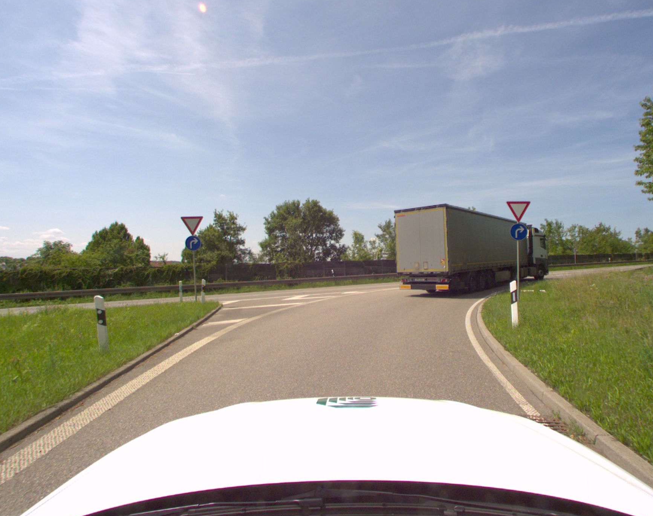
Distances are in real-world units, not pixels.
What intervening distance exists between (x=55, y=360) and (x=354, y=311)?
8008mm

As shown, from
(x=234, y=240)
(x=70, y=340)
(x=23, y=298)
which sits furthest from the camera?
(x=234, y=240)

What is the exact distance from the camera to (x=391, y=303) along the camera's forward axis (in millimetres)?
13746

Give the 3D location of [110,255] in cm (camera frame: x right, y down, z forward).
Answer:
(-1687, -21, 2953)

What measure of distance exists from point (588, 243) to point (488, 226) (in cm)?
5597

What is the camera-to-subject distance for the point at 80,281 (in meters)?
22.9

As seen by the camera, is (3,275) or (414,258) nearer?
(414,258)

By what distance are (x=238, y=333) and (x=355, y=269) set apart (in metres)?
24.8

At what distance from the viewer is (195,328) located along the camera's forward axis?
8.95 m

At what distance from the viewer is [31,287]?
2196cm

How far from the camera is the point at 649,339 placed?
208 inches

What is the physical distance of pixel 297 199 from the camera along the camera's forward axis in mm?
41710

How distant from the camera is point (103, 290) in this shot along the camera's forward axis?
22.5 meters

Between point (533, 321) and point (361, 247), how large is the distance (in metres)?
26.2

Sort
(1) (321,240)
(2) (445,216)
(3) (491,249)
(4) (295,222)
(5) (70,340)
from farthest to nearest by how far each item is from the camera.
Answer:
(1) (321,240)
(4) (295,222)
(3) (491,249)
(2) (445,216)
(5) (70,340)

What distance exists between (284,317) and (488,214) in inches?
537

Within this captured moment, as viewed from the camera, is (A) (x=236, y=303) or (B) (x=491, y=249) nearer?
(A) (x=236, y=303)

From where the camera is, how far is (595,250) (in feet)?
190

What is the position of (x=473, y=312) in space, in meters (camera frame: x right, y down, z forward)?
(4.37, 1.60, 10.66)

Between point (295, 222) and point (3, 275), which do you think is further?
point (295, 222)

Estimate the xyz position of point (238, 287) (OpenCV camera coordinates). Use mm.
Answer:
(-6351, 2128, 27008)

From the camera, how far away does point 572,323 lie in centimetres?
760

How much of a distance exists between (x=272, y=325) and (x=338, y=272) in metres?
22.5
